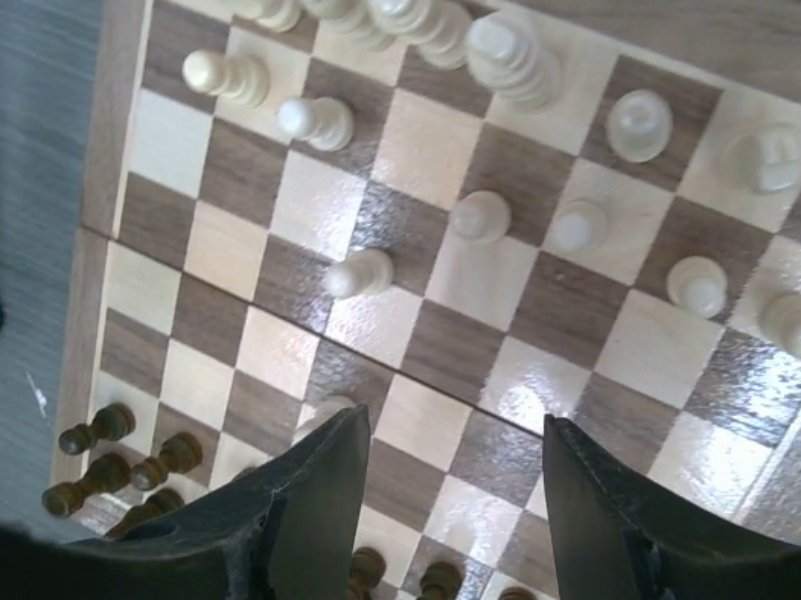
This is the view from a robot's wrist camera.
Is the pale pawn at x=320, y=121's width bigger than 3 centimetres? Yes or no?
no
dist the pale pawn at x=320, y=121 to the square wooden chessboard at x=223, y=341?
10 centimetres
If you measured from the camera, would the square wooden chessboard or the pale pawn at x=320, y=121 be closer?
the pale pawn
